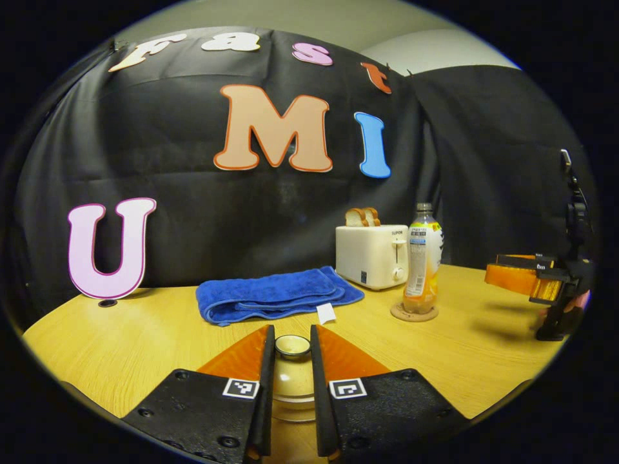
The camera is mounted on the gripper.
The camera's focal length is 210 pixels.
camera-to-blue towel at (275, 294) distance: 37.4 cm.
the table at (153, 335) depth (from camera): 20.8 cm.
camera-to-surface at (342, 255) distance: 55.8 cm.
